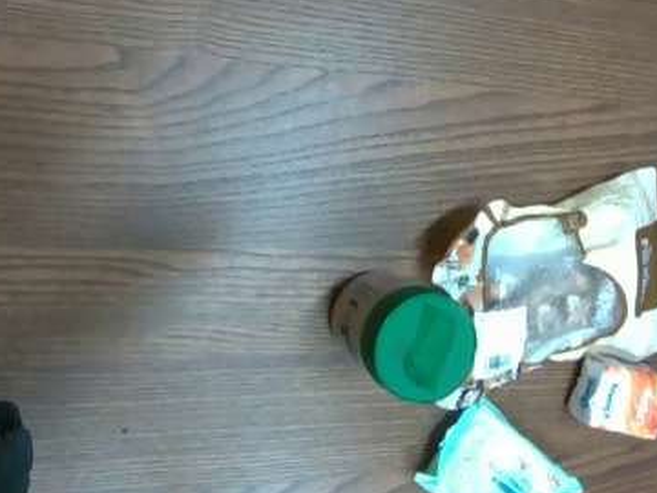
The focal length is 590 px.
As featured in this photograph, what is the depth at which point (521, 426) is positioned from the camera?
0.468m

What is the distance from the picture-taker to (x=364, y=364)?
35.1 centimetres

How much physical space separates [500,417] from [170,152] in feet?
0.996

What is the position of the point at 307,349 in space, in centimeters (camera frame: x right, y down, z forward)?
(-1.4, 7.0, 40.9)

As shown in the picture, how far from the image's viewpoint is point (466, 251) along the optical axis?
0.406m

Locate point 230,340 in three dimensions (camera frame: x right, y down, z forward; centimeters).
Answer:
(-6.4, 6.2, 39.3)

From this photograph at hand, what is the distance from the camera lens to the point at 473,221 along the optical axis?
1.338 ft

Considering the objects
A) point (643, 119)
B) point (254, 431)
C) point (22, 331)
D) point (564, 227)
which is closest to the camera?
point (22, 331)

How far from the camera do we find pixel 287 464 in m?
0.414

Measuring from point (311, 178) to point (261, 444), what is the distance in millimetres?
184

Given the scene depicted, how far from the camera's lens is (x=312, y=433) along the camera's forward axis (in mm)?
417

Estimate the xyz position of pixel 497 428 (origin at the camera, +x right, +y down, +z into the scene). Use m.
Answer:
(0.125, 0.134, 0.441)

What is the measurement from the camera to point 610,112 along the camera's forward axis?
1.516ft

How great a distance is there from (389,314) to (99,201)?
18.7 centimetres

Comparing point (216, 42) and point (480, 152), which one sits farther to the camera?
point (480, 152)

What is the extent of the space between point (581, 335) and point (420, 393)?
0.572 ft

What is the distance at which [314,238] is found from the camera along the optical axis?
40.2 centimetres

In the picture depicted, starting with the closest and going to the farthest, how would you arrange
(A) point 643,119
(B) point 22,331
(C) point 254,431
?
1. (B) point 22,331
2. (C) point 254,431
3. (A) point 643,119

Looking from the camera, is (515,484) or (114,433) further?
(515,484)

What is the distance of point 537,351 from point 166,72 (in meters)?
0.320

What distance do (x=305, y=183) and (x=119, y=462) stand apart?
8.49 inches

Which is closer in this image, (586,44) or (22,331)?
(22,331)

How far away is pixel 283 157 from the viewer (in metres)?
0.390
